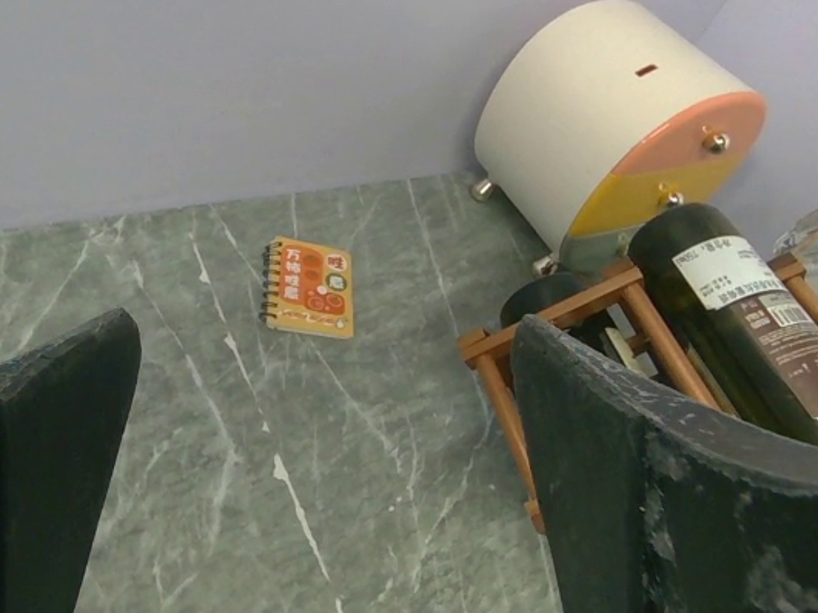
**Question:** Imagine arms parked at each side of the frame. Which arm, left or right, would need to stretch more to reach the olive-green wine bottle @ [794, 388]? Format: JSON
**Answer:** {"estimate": "left"}

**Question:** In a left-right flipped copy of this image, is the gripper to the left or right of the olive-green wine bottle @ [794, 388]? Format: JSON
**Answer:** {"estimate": "right"}

